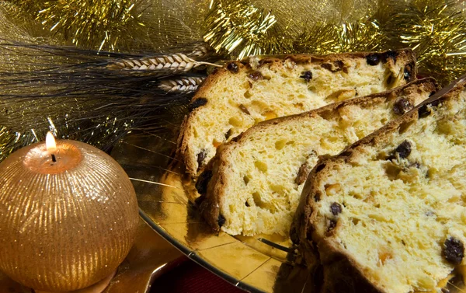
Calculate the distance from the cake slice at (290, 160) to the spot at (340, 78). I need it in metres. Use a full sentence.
A string stretched from the cake slice at (290, 160) to the spot at (340, 78) would measure 0.071 metres.
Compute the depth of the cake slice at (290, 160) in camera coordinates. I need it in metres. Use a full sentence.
In this image, the depth of the cake slice at (290, 160) is roughly 0.389 metres.
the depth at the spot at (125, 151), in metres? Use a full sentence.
The scene depth at the spot at (125, 151) is 0.414 metres.
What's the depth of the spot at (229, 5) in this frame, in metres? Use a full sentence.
Measured from the camera, the spot at (229, 5) is 0.461 metres away.
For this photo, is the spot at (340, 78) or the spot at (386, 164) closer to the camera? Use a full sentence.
In the depth comparison of the spot at (340, 78) and the spot at (386, 164), the closer one is the spot at (386, 164).
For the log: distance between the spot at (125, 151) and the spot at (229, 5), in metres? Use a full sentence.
The estimated distance from the spot at (229, 5) to the spot at (125, 151) is 0.119 metres.
